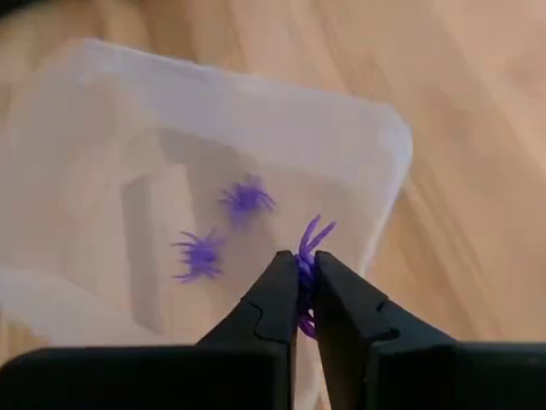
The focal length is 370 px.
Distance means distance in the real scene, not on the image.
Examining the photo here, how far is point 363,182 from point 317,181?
24 millimetres

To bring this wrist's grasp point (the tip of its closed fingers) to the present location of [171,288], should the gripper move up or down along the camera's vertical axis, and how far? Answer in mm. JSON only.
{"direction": "down", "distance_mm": 26}

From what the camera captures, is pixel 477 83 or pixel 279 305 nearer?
pixel 279 305

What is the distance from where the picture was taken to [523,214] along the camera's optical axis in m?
0.171

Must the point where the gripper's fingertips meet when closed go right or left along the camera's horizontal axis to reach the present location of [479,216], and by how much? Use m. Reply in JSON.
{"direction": "right", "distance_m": 0.088}

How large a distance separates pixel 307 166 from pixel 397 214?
0.054 meters

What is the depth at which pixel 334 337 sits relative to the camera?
0.078 meters

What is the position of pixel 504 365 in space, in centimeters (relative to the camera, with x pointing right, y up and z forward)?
(2.2, -1.5, 3.4)

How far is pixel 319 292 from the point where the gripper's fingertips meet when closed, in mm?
18

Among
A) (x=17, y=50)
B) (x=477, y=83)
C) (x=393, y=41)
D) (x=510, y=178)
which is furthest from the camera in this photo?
(x=17, y=50)

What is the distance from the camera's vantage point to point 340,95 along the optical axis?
0.717ft

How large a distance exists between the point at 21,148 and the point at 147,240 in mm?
137

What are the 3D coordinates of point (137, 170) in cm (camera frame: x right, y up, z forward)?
(-8.5, 2.2, 23.2)

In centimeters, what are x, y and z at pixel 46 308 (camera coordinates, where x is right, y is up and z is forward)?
(-13.1, -5.9, 21.2)

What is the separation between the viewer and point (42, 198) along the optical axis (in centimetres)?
24.1

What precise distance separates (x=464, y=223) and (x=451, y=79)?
0.085 m

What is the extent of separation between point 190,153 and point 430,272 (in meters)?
0.150

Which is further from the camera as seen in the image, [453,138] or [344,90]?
[344,90]

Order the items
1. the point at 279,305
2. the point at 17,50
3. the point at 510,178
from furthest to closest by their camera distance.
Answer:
1. the point at 17,50
2. the point at 510,178
3. the point at 279,305

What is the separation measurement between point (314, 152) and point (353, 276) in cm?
12.9

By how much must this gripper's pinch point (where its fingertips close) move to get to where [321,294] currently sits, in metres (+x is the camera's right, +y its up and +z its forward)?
(0.001, -0.003, -0.021)

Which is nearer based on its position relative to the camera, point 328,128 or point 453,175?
point 453,175

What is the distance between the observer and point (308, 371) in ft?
0.551

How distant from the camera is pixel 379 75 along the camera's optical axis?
0.712 ft

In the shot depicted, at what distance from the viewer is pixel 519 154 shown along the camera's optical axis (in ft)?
0.596

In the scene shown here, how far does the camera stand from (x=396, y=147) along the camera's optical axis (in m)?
0.198

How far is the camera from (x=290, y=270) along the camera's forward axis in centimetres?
9.1
